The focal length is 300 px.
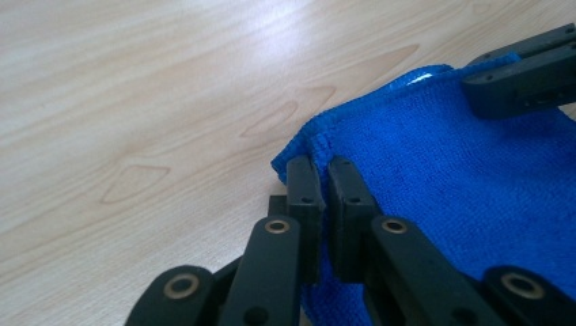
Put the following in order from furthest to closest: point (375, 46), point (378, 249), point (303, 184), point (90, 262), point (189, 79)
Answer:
point (375, 46) → point (189, 79) → point (90, 262) → point (303, 184) → point (378, 249)

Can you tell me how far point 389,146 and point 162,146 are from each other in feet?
0.352

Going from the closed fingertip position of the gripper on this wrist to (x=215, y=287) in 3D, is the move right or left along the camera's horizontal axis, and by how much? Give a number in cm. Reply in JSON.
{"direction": "left", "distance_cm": 2.5}

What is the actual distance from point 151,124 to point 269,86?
0.217ft

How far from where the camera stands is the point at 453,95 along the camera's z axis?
135 millimetres

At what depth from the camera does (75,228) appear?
0.122 m

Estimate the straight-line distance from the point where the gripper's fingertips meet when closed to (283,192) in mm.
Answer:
25

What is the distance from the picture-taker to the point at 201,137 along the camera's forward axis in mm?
147

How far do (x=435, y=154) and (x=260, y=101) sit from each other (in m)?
0.092

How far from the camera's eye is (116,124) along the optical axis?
14.8 centimetres

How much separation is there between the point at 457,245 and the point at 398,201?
1.06 inches

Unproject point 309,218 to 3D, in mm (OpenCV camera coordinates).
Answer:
(6, 14, 75)

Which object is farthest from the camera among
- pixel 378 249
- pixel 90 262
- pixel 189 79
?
pixel 189 79

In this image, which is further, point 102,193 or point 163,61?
point 163,61

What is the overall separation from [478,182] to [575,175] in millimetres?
40

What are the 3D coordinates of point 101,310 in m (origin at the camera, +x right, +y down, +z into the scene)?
(-0.069, 0.055, 0.108)

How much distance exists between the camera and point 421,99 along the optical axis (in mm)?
138

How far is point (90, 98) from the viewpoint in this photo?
155 mm

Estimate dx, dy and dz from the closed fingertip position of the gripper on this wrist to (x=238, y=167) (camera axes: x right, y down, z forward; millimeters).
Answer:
(-34, -4, 28)

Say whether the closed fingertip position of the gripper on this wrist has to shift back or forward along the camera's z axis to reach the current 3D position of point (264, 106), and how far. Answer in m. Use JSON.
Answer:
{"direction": "forward", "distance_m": 0.047}

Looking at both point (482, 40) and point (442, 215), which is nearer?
point (442, 215)

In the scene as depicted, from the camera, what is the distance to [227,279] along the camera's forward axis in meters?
0.066

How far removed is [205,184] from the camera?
0.135 metres

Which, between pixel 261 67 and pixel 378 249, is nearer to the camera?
pixel 378 249

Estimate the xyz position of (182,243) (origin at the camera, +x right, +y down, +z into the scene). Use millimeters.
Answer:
(-43, 34, 121)

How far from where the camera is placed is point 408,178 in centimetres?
12.7

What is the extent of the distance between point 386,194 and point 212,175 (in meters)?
0.078
